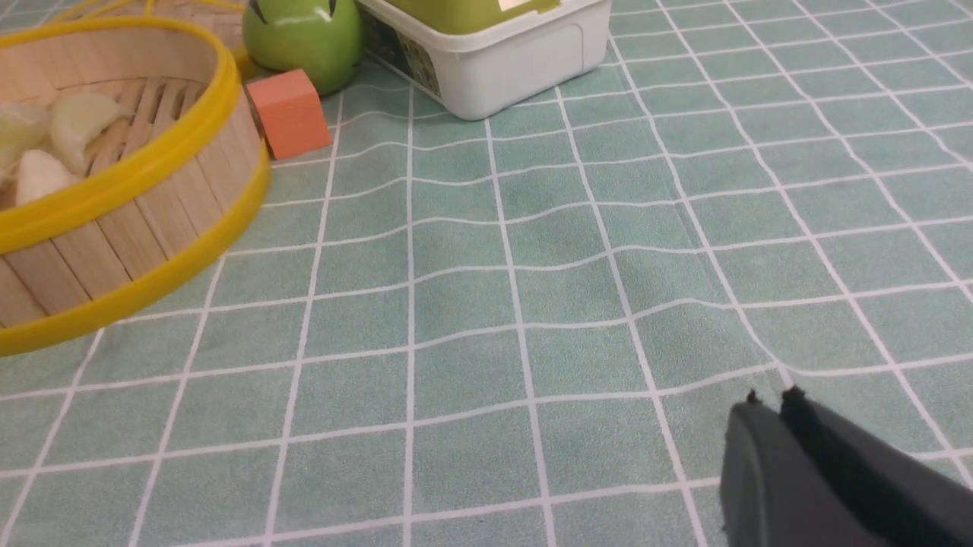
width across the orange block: 0.036 m
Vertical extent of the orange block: 0.041 m
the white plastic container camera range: 0.408 m
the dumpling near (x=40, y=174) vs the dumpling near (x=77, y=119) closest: The dumpling near (x=40, y=174)
